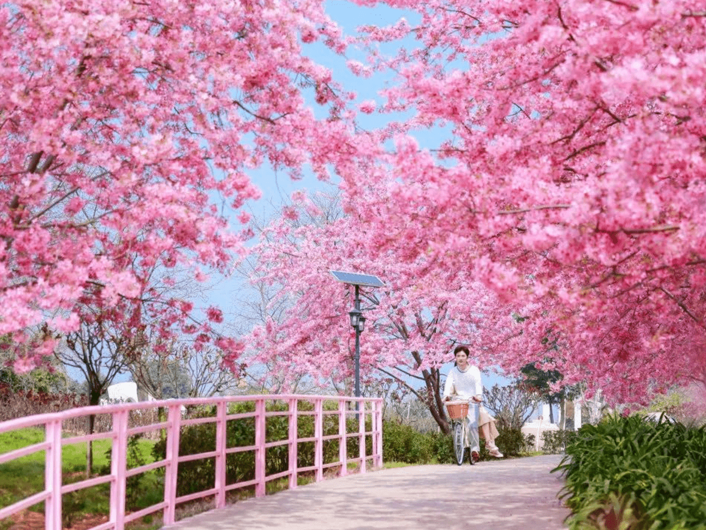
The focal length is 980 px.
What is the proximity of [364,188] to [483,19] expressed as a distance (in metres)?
2.57

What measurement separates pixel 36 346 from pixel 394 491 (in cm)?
499

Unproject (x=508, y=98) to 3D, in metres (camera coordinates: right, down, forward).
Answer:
(1.25, -1.34, 7.84)

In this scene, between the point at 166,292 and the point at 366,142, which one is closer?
the point at 366,142

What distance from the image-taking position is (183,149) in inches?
331

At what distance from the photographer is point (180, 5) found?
7766mm

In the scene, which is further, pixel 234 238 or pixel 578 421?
pixel 578 421

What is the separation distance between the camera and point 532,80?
7457 mm

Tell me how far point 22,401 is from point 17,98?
20.8 metres

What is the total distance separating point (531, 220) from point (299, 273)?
18.5 meters

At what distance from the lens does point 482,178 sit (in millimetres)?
6758

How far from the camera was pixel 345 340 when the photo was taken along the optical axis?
2455cm

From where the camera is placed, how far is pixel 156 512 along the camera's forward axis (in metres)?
10.3

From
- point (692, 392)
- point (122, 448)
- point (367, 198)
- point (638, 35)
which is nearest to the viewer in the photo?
point (638, 35)

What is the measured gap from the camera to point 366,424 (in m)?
20.0

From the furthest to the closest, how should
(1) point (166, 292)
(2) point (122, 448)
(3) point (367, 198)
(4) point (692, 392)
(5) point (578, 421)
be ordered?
(5) point (578, 421) → (4) point (692, 392) → (1) point (166, 292) → (3) point (367, 198) → (2) point (122, 448)

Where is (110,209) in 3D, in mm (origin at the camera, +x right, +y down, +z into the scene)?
(-2186, -502, 8779)

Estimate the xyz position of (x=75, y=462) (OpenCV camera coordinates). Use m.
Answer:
(-5.20, 3.69, 18.27)

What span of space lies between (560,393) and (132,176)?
113ft

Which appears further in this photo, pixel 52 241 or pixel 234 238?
pixel 52 241

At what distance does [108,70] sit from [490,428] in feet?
35.3

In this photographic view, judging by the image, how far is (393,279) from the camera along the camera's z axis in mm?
24697

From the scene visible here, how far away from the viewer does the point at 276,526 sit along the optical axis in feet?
27.5
